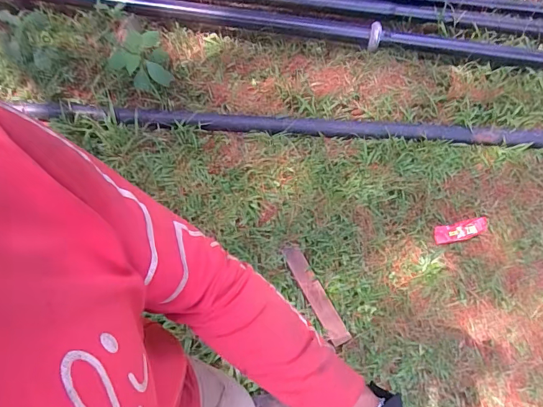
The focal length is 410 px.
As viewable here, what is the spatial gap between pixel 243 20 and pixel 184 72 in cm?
46.2

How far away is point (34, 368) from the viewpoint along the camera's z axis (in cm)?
19.1

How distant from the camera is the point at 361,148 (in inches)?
72.25

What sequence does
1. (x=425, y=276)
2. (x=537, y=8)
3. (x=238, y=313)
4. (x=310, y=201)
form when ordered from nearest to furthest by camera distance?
(x=238, y=313), (x=425, y=276), (x=310, y=201), (x=537, y=8)

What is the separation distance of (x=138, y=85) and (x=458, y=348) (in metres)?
1.855

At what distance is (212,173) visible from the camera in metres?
1.788

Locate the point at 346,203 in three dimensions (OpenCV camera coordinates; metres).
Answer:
(0.310, -0.001, 1.682)

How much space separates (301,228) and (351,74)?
0.909 metres

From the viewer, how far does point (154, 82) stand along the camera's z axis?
203.7 cm

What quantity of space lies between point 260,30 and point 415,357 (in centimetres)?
179.1

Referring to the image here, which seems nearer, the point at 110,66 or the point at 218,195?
the point at 218,195

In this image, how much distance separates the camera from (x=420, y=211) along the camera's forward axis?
1671mm

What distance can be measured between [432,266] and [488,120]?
0.779 metres

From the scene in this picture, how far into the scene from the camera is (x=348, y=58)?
81.94 inches

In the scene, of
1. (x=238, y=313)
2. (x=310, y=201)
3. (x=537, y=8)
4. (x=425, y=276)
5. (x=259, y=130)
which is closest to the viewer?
(x=238, y=313)

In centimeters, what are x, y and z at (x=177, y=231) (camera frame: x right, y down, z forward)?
(-8.6, 2.5, 37.4)

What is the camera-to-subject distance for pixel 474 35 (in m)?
2.082

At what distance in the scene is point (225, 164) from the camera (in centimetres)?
182.0

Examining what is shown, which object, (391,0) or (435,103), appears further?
(391,0)

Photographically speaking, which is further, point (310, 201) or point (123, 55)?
point (123, 55)

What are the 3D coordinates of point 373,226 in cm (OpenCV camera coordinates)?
(40.6, 9.1, 163.5)

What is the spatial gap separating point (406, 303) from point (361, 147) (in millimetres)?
709

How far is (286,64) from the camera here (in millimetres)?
2198
